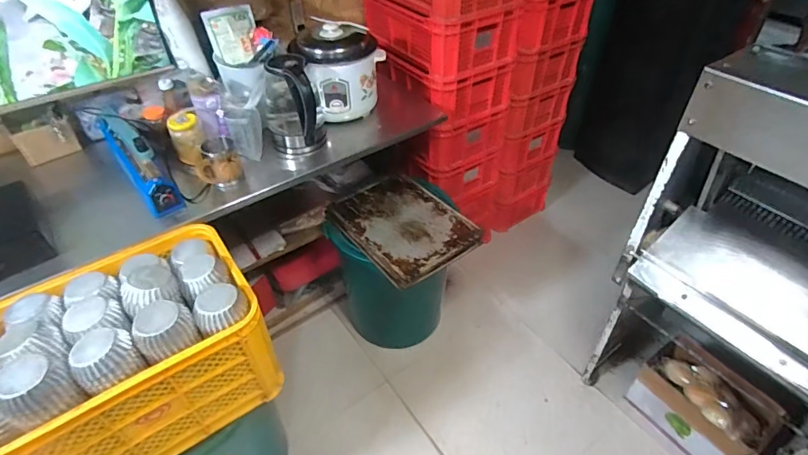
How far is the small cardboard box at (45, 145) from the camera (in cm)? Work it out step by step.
Endpoints: (18, 150), (74, 131)
Real span ≈ 16.3 cm
Span in pixels = √((74 − 18)² + (150 − 131)²) = 59 px
Focal length ≈ 450 px
Depth = focal length × real span ÷ span in pixels = 450 × 16.3 ÷ 59 = 124.3 cm
